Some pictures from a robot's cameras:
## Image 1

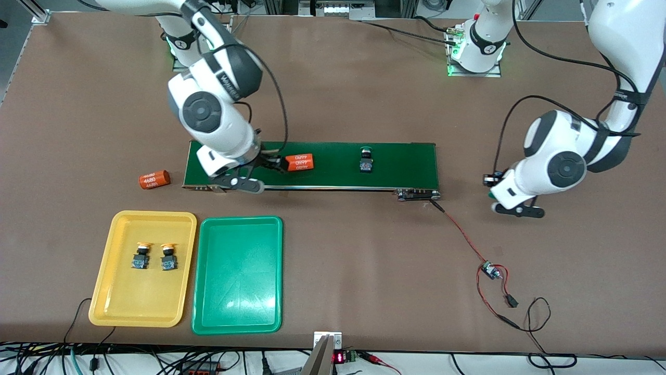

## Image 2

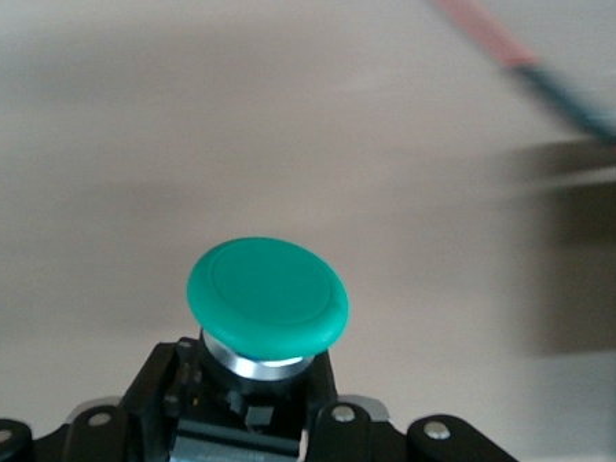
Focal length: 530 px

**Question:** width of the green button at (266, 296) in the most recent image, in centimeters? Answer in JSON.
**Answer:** {"value_cm": 3.7}

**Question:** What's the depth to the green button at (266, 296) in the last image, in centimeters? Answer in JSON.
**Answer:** {"value_cm": 12.5}

